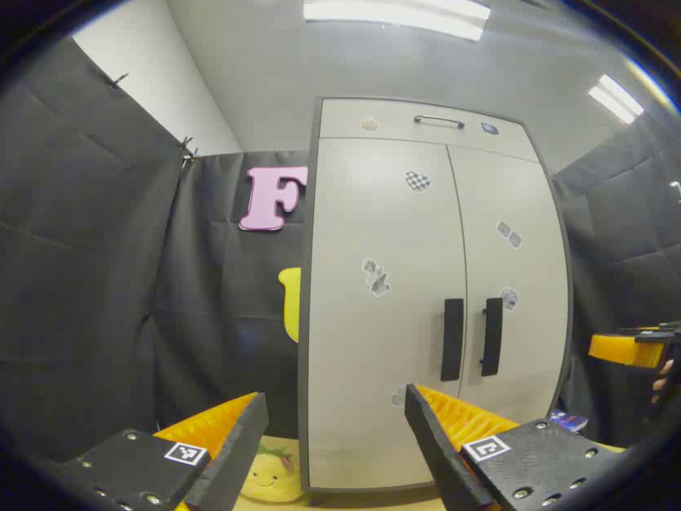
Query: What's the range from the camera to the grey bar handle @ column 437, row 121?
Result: 48.8 cm
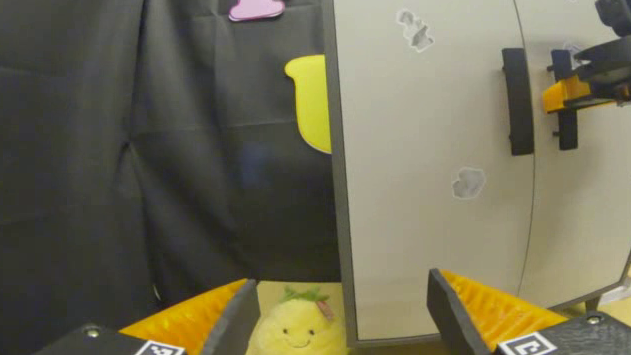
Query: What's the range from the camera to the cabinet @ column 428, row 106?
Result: 37.6 cm
